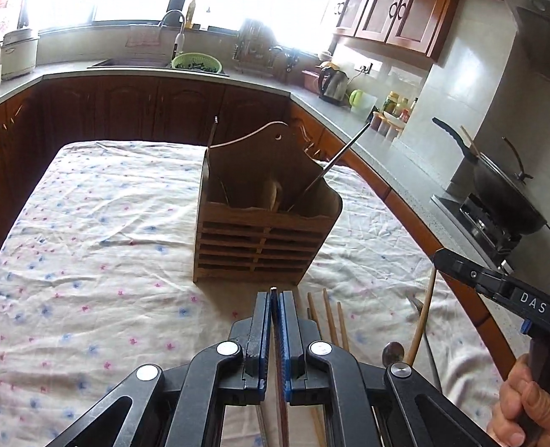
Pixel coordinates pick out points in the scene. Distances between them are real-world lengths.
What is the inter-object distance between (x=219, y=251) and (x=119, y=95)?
1273mm

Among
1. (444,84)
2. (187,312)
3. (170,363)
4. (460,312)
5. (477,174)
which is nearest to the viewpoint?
(170,363)

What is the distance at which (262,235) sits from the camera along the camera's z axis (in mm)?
271

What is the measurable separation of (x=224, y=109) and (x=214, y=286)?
1226 mm

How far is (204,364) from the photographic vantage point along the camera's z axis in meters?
0.06

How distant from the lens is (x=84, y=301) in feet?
0.73

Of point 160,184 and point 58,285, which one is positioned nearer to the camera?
point 58,285

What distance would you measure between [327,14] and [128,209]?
76.26 inches

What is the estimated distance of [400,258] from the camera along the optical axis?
18.36 inches

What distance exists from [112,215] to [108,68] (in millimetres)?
1196

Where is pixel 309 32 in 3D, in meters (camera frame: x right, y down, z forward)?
(0.289, -1.564, 1.693)

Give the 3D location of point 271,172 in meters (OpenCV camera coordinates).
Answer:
(-0.004, -0.058, 0.290)

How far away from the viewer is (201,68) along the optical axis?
132.2cm

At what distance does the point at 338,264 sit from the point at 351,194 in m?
0.27

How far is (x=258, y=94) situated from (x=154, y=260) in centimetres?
124.1

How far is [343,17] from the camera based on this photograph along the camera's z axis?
4.151 feet

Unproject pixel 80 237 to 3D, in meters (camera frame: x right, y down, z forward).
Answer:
(-0.263, 0.016, 0.281)

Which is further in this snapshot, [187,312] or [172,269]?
[172,269]

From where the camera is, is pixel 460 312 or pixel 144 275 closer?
pixel 144 275

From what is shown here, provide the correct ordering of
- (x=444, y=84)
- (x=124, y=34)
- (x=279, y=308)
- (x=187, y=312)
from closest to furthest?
1. (x=279, y=308)
2. (x=187, y=312)
3. (x=444, y=84)
4. (x=124, y=34)

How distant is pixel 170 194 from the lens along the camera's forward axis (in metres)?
0.41

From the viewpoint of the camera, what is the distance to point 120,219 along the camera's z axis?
332 millimetres

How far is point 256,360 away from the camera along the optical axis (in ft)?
0.22
